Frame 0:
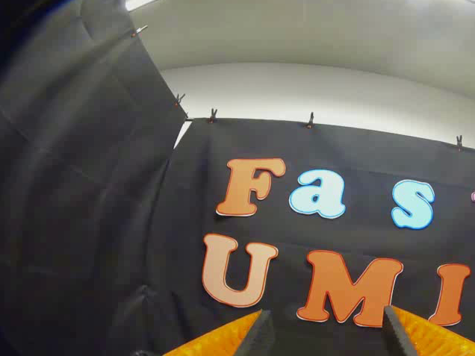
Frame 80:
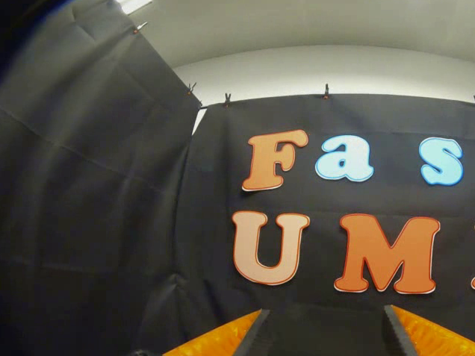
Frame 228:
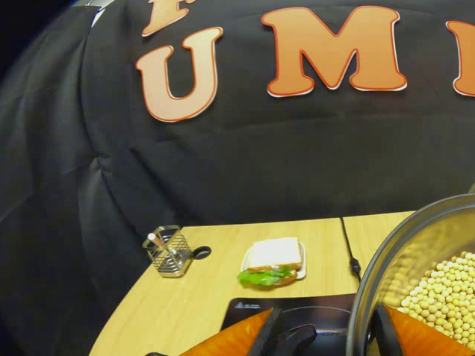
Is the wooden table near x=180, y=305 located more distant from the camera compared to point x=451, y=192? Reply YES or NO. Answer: NO.
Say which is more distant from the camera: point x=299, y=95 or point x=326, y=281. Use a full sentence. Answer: When point x=299, y=95 and point x=326, y=281 are compared by camera distance, the farther is point x=299, y=95.
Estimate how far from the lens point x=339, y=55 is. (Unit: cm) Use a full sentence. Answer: The distance from the camera to point x=339, y=55 is 42.4 cm.
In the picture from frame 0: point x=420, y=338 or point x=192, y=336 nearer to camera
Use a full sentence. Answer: For point x=420, y=338 versus point x=192, y=336, closer to the camera is point x=420, y=338.
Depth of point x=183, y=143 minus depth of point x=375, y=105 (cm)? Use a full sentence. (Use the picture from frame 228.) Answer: Along the optical axis, point x=183, y=143 lies beyond point x=375, y=105 by 22.8 cm.
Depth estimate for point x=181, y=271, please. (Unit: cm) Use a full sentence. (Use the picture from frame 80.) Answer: From the lens, point x=181, y=271 is about 97.0 cm away.
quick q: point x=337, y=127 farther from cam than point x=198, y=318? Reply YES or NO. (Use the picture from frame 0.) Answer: YES.
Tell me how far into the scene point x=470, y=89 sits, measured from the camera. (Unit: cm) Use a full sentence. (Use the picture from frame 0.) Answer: Point x=470, y=89 has a depth from the camera of 140.8 cm.
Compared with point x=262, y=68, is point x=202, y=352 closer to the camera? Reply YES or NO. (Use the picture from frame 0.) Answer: YES.
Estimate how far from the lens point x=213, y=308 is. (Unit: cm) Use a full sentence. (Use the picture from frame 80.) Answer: Point x=213, y=308 lies at roughly 88.3 cm from the camera.
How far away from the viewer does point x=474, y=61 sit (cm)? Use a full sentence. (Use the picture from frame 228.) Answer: The depth of point x=474, y=61 is 27.4 cm.
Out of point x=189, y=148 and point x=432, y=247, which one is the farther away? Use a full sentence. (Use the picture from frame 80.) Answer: Of point x=189, y=148 and point x=432, y=247, the one farther from the camera is point x=189, y=148.
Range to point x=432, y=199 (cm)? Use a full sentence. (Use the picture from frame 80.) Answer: The distance from the camera to point x=432, y=199 is 58.5 cm.
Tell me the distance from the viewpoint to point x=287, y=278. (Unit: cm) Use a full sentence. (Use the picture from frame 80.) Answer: Point x=287, y=278 has a depth from the camera of 76.2 cm.
